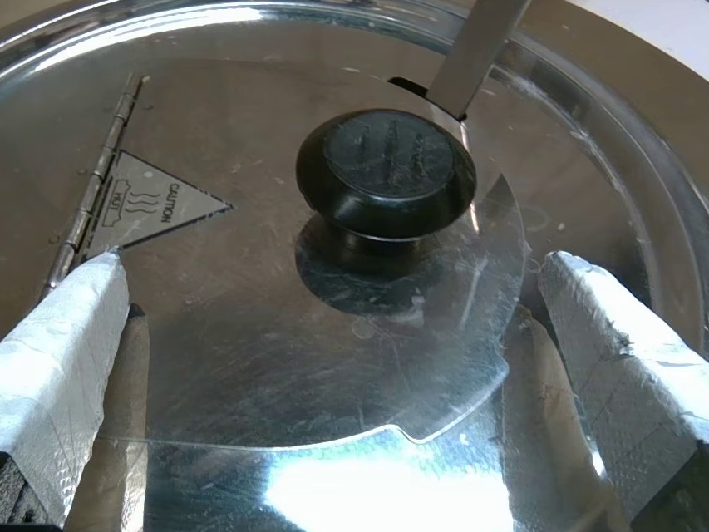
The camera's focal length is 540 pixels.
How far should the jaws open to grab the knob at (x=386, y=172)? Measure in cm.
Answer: Approx. 4.4 cm
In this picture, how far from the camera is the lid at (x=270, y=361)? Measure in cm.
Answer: Approx. 12.6 cm
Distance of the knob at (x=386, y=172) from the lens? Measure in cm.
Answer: Approx. 12.7 cm
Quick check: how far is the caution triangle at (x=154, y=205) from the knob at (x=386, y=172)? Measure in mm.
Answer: Approx. 67 mm
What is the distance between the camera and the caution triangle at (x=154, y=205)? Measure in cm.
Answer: Approx. 15.3 cm
